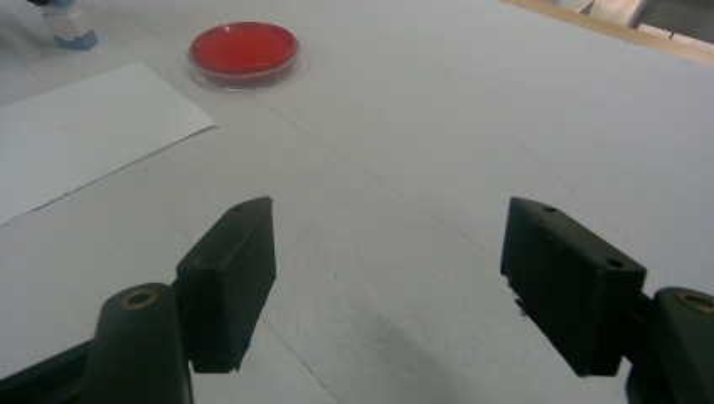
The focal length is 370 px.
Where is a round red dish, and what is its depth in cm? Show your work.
Pixel: (245, 53)
Edge pixels: (189, 55), (297, 55)
Size in pixels = 297 - 189 = 108 px
Real size ≈ 7.4 cm
Depth = focal length × real size / size in pixels = 370 × 7.4 / 108 = 25.4 cm
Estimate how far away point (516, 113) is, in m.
0.245
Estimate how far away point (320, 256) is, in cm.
16.4
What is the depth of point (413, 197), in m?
0.190
